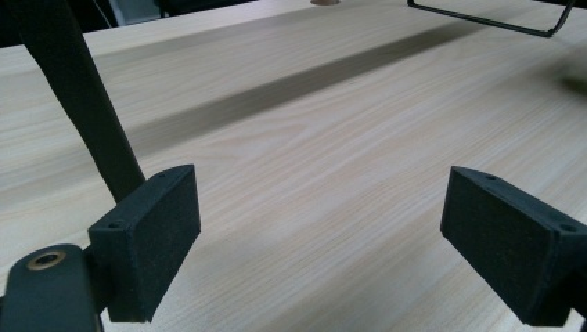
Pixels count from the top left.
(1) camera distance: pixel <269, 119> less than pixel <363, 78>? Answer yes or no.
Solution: yes
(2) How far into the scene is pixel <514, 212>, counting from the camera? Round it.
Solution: 0.07 meters
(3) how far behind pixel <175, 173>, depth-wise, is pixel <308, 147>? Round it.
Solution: 0.15 meters
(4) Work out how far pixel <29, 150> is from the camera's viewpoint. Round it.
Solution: 0.24 meters
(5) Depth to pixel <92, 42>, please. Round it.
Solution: 0.42 meters
